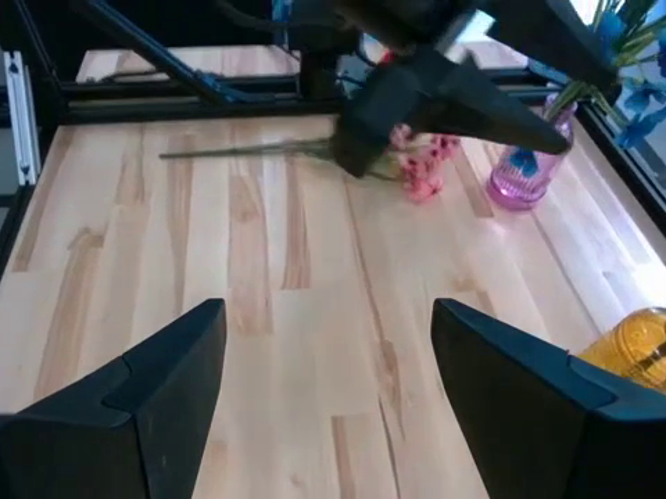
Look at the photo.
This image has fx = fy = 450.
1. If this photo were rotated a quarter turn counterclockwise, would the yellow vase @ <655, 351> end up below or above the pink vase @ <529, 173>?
above
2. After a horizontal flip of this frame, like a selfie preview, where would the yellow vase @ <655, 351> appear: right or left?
left
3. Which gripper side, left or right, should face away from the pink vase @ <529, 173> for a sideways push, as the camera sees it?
left
